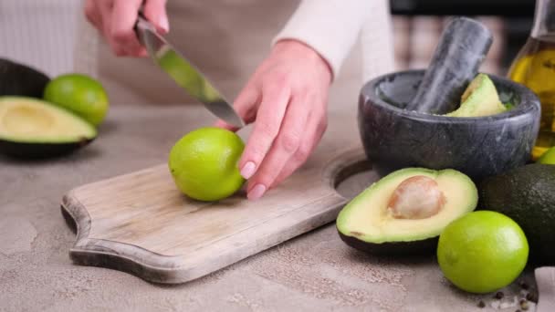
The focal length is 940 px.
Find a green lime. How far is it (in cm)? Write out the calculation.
Position in the image: (482, 252)
Edges: (437, 258), (528, 245)
Size in pixels = sqrt((528 - 437)^2 + (258 - 245)^2) = 92 px
Actual size: about 5.7 cm
Depth = focal length * actual size / size in pixels = 940 * 5.7 / 92 = 58.2 cm
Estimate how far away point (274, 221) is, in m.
0.669
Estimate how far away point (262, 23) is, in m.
0.953
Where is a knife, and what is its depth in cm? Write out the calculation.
Position in the image: (185, 73)
Edges: (136, 24), (242, 127)
Size in pixels = sqrt((242 - 136)^2 + (127 - 24)^2) = 148 px
Actual size: about 11.8 cm
Depth = focal length * actual size / size in pixels = 940 * 11.8 / 148 = 74.9 cm
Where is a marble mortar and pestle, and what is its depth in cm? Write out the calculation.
Position in the image: (436, 94)
Edges: (358, 118), (539, 109)
Size in pixels = sqrt((539 - 358)^2 + (118 - 109)^2) = 181 px
Actual size: about 13.2 cm
Depth = focal length * actual size / size in pixels = 940 * 13.2 / 181 = 68.6 cm
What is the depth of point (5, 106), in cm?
81.0
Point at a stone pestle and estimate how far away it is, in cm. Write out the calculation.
Position in the image: (452, 67)
Edges: (424, 112), (478, 22)
Size in pixels = sqrt((478 - 424)^2 + (112 - 22)^2) = 105 px
Actual size: about 8.2 cm
Depth = focal length * actual size / size in pixels = 940 * 8.2 / 105 = 73.4 cm
